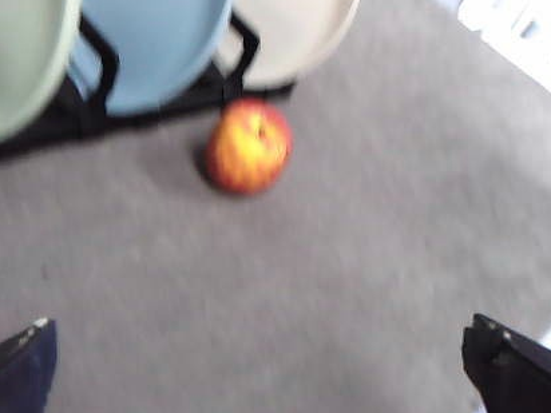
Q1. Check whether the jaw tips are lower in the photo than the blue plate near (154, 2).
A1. Yes.

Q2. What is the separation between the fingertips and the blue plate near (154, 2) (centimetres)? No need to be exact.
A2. 44 cm, roughly.

